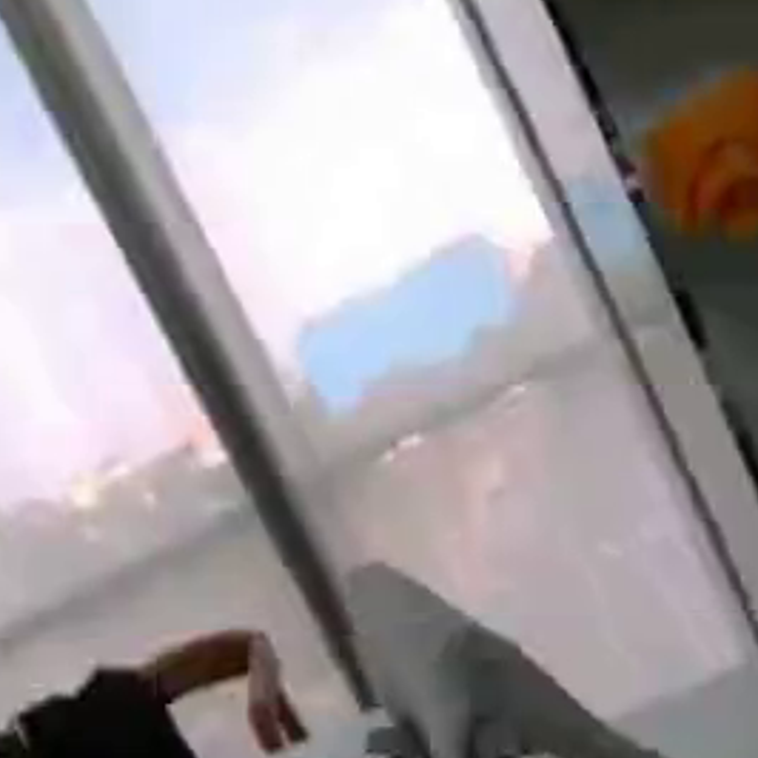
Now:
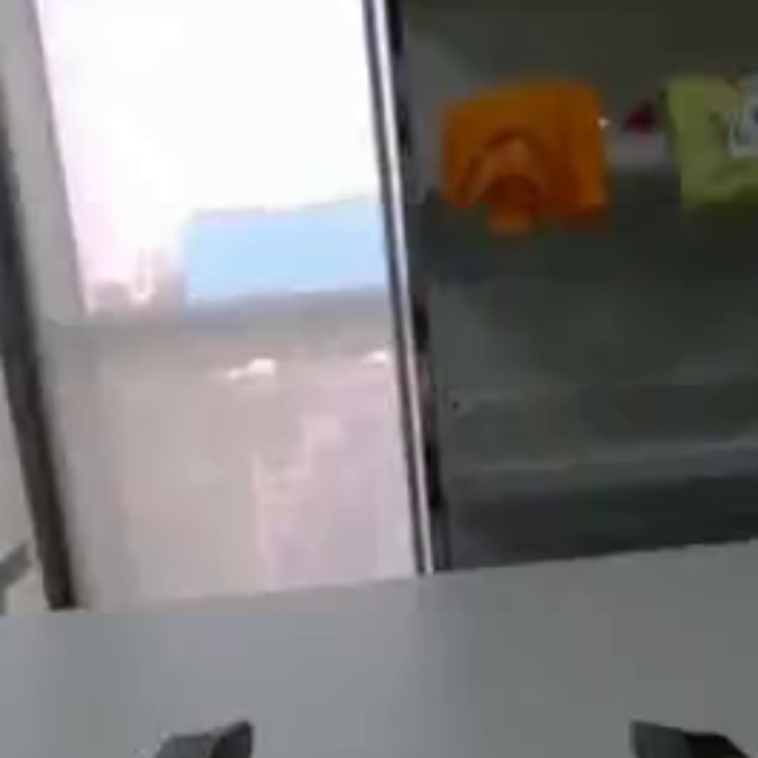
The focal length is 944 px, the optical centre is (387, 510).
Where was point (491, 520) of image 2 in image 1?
out of view
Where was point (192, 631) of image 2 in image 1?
[721, 725]
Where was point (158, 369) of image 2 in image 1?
[407, 483]
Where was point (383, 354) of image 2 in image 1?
[614, 392]
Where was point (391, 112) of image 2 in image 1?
[612, 171]
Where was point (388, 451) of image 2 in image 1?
[650, 482]
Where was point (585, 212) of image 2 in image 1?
out of view
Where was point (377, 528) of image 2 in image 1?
[664, 559]
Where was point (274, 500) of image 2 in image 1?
[556, 566]
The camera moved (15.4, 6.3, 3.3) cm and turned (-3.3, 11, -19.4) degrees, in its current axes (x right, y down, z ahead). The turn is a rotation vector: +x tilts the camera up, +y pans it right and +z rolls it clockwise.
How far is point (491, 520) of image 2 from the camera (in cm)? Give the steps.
In image 1: out of view, so can't triangulate
Depth by eye ≈ 150.5 cm
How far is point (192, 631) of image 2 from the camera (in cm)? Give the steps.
In image 1: (721, 725)
Lens distortion: small
Without the rotation = (721, 725) rotated by (3.3, -11, 19.4) degrees = (453, 726)
Disparity in x = 453 - 192 = 261 px
Pixels from centre = 453 - 387 = 66 px
Depth = (focal length * move right - pixels from centre * move ahead) / disparity = (944 * 15.4 - 66 * 3.3) / 261 = (14537.6 - 217.8) / 261 = 14319.8 / 261 = 54.9 cm
